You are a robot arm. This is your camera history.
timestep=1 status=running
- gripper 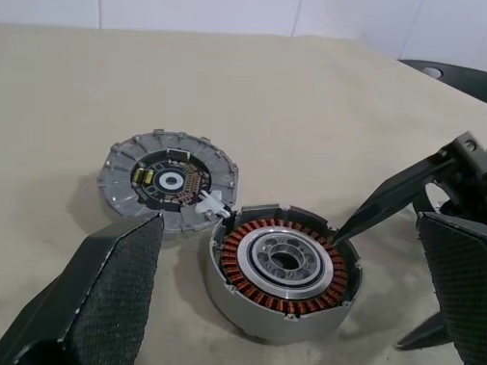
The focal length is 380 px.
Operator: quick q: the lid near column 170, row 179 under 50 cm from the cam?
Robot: Yes
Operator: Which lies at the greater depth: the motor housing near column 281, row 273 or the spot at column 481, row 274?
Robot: The motor housing near column 281, row 273
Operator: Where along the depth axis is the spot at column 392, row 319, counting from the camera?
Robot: 22.2 cm
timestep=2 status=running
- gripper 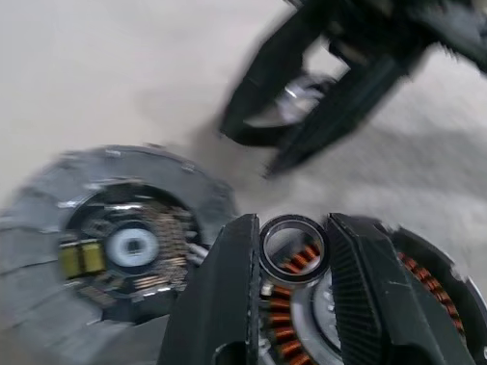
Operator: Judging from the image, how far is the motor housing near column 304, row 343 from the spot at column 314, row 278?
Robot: 4.4 cm
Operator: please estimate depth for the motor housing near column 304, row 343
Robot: 12.5 cm
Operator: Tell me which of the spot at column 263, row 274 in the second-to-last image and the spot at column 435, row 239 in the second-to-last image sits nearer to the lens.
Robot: The spot at column 435, row 239 in the second-to-last image
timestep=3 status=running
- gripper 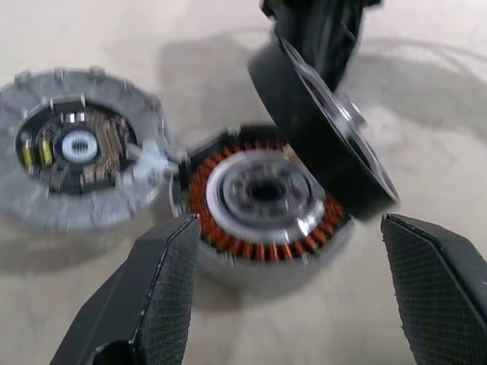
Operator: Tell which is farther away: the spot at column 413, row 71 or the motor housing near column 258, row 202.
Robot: The spot at column 413, row 71
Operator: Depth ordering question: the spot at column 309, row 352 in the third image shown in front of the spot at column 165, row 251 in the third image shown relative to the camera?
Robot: No
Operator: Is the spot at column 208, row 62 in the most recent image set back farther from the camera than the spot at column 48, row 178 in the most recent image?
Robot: Yes
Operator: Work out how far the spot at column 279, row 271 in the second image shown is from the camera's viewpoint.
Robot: 9.8 cm
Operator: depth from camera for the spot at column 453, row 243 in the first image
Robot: 8.4 cm
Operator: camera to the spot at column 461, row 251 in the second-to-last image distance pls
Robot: 18.3 cm
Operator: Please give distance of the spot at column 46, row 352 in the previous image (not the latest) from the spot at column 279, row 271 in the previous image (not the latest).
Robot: 6.8 cm
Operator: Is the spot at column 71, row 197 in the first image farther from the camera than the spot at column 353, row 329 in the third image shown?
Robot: Yes
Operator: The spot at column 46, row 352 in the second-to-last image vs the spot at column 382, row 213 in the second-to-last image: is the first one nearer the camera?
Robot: Yes
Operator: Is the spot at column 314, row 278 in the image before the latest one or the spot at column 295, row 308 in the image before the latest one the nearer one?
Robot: The spot at column 314, row 278 in the image before the latest one
